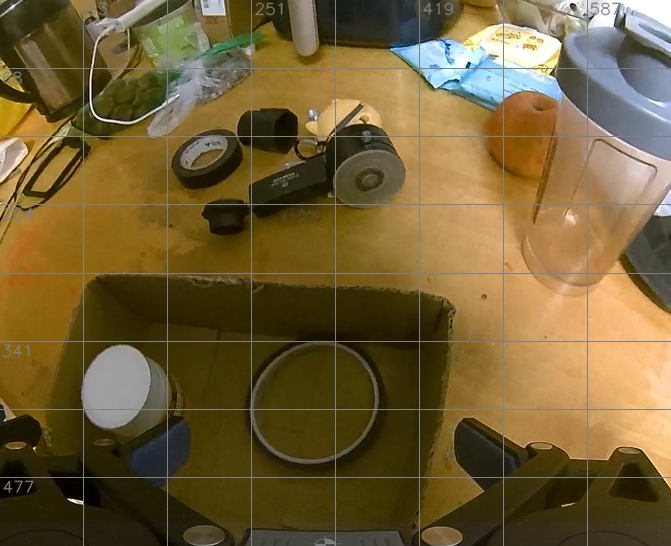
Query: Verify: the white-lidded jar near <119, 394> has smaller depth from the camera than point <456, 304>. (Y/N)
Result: Y.
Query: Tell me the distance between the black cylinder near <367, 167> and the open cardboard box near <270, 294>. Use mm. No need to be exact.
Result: 131 millimeters.
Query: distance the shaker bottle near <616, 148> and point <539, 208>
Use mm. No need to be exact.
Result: 91 millimeters.
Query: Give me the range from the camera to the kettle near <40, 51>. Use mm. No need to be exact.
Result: 468 millimeters.
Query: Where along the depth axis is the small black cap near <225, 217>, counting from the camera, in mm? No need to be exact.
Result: 315 millimeters.
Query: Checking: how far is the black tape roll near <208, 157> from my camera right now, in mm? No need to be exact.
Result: 404 millimeters.
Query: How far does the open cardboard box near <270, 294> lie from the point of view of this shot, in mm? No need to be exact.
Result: 226 millimeters.
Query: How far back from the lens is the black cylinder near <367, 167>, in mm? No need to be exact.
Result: 298 millimeters.
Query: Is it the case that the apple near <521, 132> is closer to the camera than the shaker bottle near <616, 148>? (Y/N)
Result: N.
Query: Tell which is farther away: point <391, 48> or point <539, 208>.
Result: Point <391, 48>.
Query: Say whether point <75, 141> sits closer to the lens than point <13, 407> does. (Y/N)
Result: N.
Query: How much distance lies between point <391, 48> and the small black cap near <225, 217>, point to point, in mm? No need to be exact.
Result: 340 millimeters.
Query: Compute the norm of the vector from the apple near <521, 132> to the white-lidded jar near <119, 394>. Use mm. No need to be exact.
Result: 344 millimeters.
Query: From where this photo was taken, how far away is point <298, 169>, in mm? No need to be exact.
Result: 328 millimeters.
